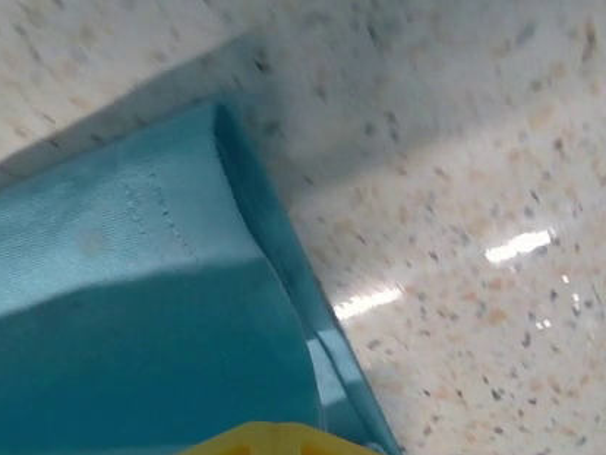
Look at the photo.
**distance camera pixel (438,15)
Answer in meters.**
0.113 meters

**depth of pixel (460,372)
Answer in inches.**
5.7 inches

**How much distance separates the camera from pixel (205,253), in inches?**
5.1 inches

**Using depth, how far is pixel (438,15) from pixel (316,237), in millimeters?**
53 millimeters

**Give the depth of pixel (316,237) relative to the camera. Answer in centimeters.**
13.2 centimeters

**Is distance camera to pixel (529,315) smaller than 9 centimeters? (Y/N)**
N

